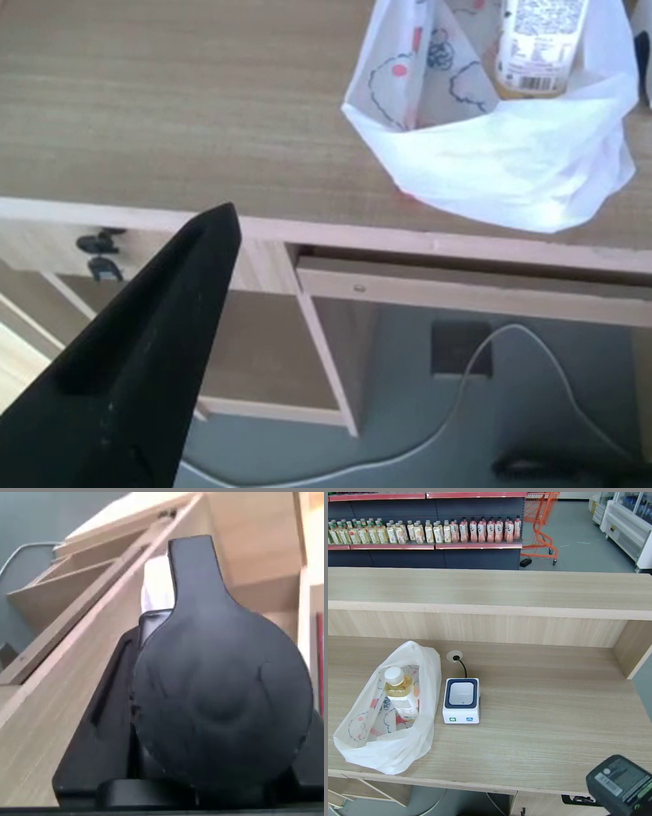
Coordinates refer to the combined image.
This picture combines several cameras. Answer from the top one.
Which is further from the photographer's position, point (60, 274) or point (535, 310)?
point (60, 274)

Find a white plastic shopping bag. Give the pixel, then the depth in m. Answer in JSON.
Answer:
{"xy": [494, 162], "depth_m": 0.348}

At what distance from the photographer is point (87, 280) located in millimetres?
687

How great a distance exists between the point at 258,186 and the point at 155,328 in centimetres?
35.4

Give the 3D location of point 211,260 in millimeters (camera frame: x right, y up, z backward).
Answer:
(-21, -3, -120)

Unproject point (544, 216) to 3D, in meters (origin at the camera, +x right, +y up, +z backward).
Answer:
(0.142, 0.017, -0.370)

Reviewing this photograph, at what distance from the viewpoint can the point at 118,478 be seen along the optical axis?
8.4 centimetres

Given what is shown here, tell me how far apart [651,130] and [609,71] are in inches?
2.67

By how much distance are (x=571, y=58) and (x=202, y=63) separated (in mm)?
306

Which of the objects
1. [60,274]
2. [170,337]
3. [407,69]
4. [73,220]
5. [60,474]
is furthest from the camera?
[60,274]

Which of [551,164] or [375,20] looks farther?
[375,20]

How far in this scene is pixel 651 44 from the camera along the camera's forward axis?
0.437m

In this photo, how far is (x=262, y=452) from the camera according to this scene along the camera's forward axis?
102.3 centimetres

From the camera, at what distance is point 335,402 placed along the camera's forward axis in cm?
93.6

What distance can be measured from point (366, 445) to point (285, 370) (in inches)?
7.53

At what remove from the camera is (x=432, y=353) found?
1.071 meters

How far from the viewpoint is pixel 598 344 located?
103.1 centimetres

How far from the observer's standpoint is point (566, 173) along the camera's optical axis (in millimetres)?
355
